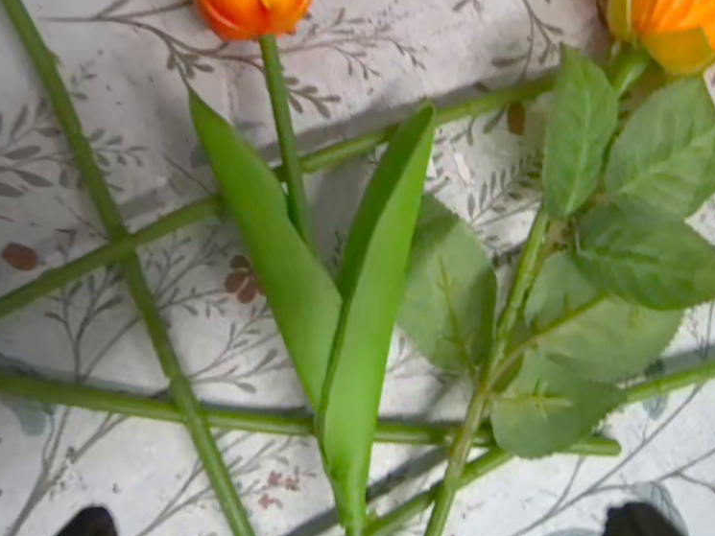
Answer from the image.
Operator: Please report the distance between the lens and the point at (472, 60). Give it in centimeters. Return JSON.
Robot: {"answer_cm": 21}
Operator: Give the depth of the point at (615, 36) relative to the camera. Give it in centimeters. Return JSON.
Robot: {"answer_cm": 22}
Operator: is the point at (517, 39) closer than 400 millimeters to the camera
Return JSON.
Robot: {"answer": true}
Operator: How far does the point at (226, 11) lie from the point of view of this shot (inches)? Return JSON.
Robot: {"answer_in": 6}
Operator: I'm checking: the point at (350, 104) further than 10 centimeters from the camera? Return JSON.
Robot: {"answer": true}
